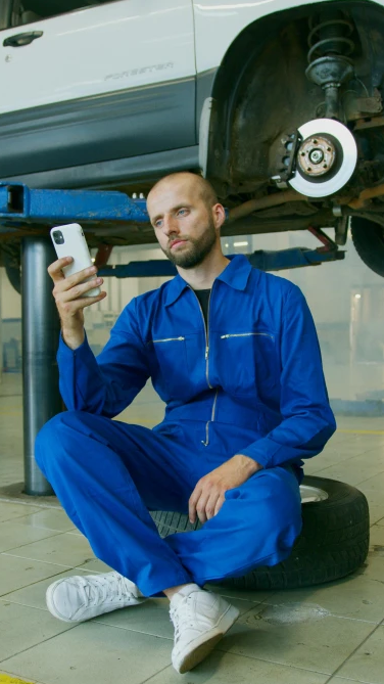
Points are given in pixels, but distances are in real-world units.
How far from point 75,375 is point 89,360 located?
0.16 ft

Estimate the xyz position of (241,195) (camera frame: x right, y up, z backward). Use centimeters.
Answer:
(22, 65, -313)

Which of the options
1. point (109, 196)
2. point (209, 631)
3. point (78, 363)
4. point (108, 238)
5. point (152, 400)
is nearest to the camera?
point (209, 631)

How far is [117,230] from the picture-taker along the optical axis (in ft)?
10.2

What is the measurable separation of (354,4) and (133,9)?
2.80 feet

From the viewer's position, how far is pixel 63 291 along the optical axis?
1.51 meters

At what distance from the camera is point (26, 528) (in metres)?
2.53

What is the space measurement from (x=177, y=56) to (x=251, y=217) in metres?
0.97

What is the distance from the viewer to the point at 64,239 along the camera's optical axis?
5.15ft

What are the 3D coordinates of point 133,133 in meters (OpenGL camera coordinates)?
(-0.22, 0.80, -2.70)

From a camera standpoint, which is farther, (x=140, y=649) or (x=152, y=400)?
(x=152, y=400)

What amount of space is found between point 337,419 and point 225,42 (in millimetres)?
3593

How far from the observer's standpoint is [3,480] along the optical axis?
3.46 metres

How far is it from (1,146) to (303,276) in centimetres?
524

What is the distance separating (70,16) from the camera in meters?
2.83

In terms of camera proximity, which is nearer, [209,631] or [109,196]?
[209,631]

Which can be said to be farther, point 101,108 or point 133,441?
point 101,108

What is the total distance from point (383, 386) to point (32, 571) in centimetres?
578

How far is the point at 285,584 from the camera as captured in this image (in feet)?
5.97

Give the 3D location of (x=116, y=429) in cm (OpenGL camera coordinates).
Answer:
(-18, -21, -163)

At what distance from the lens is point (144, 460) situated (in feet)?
5.45

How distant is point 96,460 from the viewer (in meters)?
1.49

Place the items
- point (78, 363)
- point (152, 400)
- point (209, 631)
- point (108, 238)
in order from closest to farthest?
point (209, 631), point (78, 363), point (108, 238), point (152, 400)
